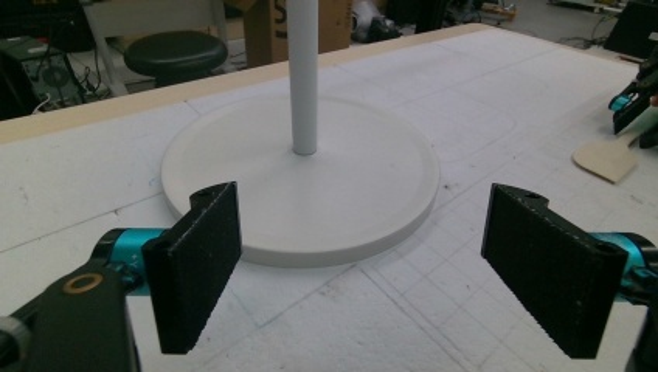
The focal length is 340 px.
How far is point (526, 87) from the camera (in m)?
0.449
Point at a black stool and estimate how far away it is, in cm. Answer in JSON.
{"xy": [177, 56], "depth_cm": 103.5}
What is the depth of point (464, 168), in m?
0.277
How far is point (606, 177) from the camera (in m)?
0.276
